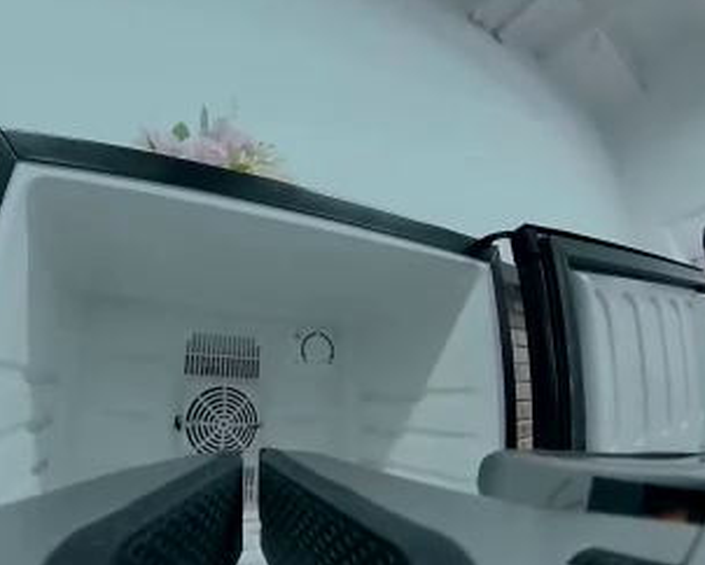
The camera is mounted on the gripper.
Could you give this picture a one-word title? Emptiness
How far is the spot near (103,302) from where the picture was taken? About 316mm.
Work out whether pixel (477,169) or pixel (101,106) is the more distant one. The farther one is pixel (477,169).
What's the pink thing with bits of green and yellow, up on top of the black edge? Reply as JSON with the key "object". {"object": "flowers"}
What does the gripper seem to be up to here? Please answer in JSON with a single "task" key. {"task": "reaching toward the inside of an open, empty fridge"}
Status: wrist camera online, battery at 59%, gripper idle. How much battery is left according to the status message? 59% battery
